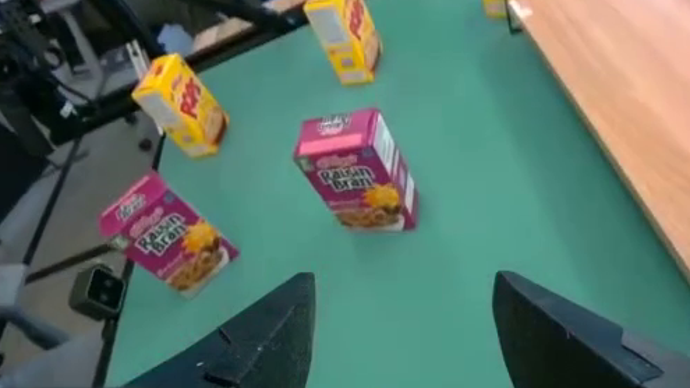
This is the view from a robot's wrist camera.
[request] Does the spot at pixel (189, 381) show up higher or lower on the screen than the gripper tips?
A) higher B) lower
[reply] B
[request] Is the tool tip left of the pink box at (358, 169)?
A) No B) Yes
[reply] A
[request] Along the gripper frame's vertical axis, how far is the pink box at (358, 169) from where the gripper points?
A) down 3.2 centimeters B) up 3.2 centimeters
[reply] A
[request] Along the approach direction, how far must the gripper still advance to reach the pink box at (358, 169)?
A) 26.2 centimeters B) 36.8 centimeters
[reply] A
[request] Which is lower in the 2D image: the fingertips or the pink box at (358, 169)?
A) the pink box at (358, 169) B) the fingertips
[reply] B
